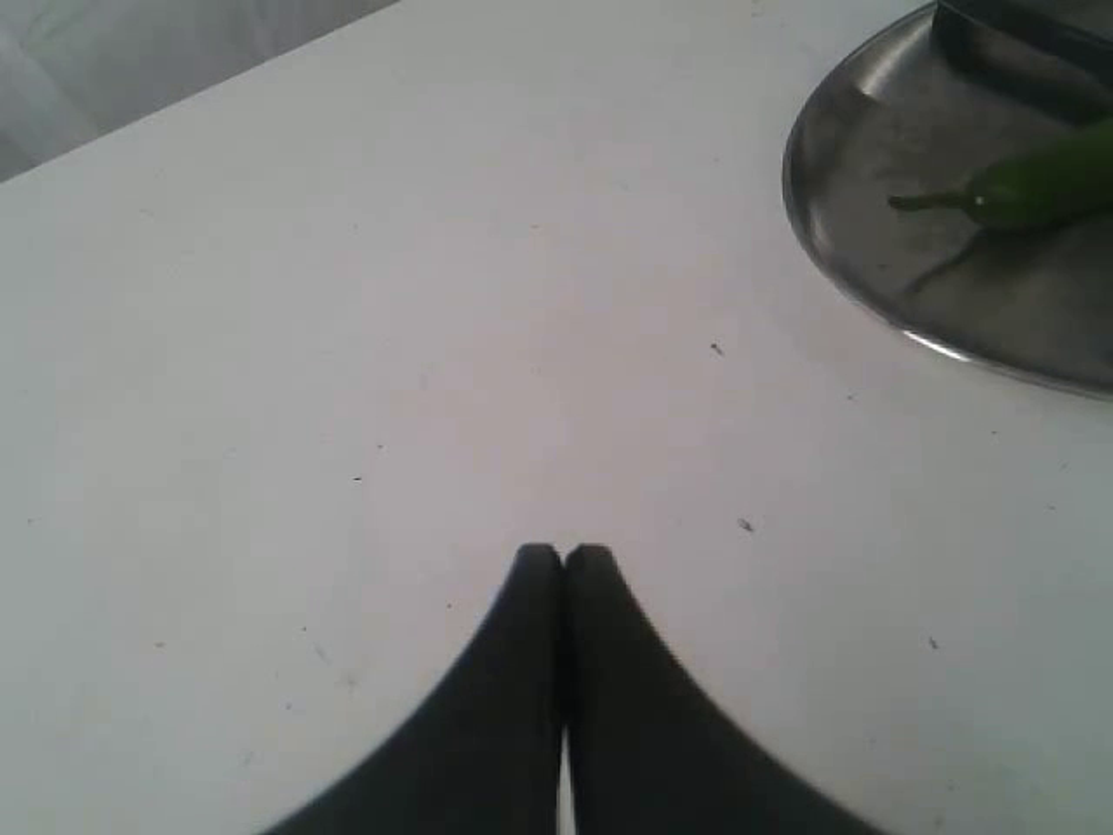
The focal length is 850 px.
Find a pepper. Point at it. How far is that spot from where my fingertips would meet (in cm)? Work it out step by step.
Where the fingertips would meet: pixel (567, 607), depth ≈ 12.0 cm
Pepper: pixel (1056, 183), depth ≈ 28.6 cm
Forward = object depth − fingertip depth = 28.6 − 12.0 = 16.6 cm
Right of the fingertips ≈ 16.4 cm
Down from the fingertips ≈ -9.7 cm
Total distance = √(forward² + right² + down²) = √(16.6² + 16.4² + (-9.7)²) = 25.3 cm
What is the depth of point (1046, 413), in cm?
23.9
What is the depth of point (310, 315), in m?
0.394
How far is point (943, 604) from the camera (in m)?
0.210
